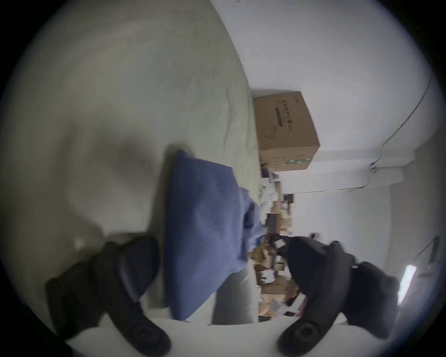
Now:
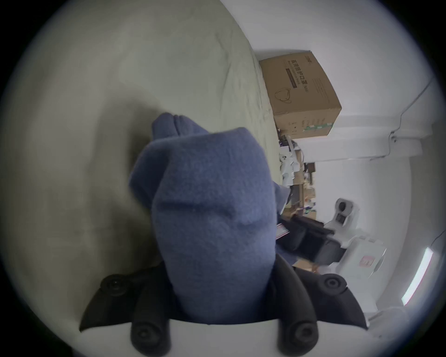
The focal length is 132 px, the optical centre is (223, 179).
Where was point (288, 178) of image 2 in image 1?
[266, 206]
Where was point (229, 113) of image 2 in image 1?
[228, 155]
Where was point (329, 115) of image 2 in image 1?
[308, 151]
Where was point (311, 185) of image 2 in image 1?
[288, 215]
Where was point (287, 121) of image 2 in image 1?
[271, 156]
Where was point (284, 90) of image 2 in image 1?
[270, 128]
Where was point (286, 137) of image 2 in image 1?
[267, 169]
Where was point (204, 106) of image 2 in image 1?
[216, 152]
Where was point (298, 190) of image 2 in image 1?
[275, 219]
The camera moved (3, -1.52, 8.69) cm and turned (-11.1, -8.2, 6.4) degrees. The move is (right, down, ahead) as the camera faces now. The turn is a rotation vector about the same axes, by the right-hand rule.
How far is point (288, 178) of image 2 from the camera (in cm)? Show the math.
Match in image 1: (266, 206)
Lens distortion: too large to triangulate
Depth ≈ 78.7 cm
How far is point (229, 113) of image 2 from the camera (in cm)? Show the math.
Match in image 1: (228, 155)
Lens distortion: too large to triangulate
Depth ≈ 15.6 cm
